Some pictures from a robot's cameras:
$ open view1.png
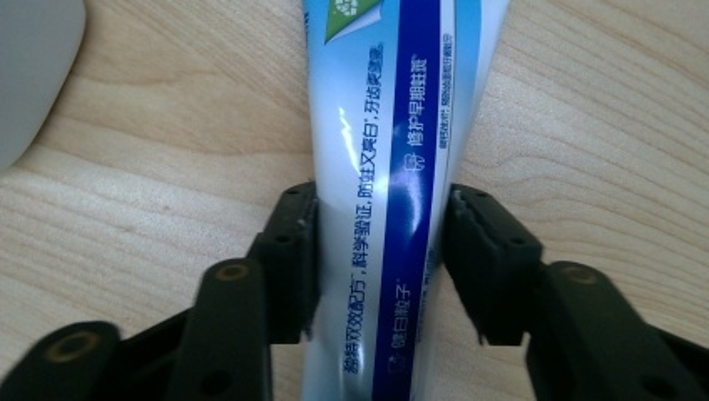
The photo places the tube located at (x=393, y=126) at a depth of 78 millimetres.
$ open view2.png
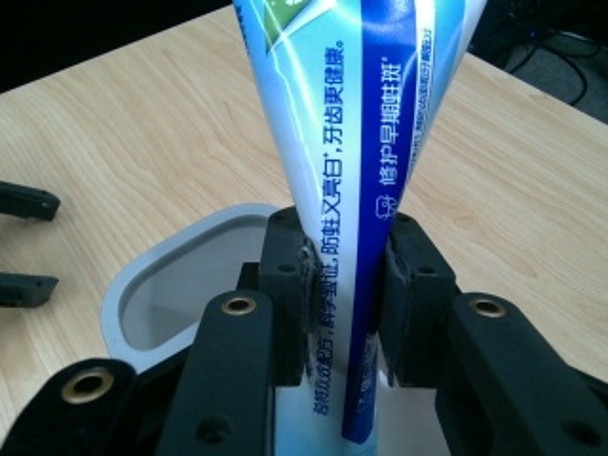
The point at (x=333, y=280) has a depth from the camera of 88 millimetres.
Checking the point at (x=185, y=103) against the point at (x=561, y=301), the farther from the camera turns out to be the point at (x=185, y=103).
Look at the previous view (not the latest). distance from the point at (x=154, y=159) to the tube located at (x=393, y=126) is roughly 76 millimetres
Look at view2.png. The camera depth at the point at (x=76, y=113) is 367 millimetres.
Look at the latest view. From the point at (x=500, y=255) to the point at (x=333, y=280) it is 227 millimetres.
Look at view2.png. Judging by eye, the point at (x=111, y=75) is 399 millimetres from the camera.
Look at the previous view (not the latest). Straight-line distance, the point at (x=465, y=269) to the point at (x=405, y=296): 15 millimetres.
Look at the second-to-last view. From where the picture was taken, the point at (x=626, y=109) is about 117 millimetres away.
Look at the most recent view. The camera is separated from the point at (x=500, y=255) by 276 millimetres.
